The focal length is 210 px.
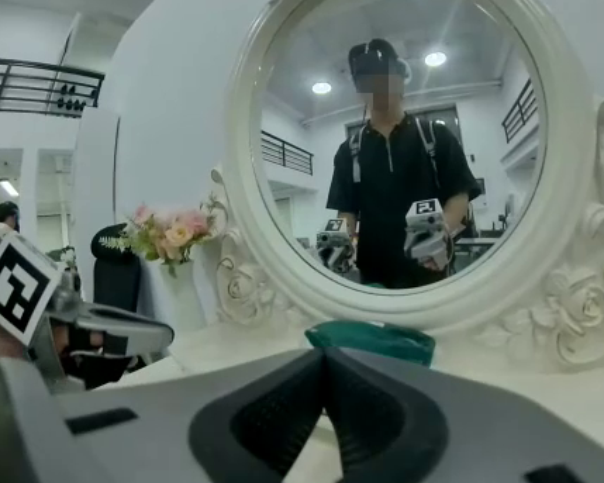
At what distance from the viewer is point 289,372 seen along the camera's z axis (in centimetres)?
8.0

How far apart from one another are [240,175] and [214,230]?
117 mm

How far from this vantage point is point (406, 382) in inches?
2.51

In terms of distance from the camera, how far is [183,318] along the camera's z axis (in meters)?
0.42

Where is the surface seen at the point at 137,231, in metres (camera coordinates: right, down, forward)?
(-0.319, -0.019, 0.360)

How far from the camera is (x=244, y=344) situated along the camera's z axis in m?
0.36

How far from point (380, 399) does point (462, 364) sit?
22.8cm

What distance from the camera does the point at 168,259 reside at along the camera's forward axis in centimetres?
36.1

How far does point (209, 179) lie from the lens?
430 mm

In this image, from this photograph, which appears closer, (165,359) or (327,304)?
(327,304)

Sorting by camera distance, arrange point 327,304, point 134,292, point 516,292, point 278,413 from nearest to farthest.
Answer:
point 278,413 → point 516,292 → point 327,304 → point 134,292

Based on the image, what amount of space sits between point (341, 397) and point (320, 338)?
144 mm

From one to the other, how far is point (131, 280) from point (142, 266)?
7.4cm

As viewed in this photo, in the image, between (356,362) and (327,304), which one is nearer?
(356,362)

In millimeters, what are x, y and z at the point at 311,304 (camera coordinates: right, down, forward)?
(14, 91, 298)

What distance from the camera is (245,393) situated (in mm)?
63

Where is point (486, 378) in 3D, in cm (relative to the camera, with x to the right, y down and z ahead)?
(21.6, 16.5, 17.2)

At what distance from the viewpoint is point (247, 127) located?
37.5cm

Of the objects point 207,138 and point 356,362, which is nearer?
point 356,362

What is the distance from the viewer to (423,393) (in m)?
0.06

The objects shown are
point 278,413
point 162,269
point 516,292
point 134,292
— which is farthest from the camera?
point 134,292

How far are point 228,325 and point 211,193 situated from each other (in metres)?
0.28
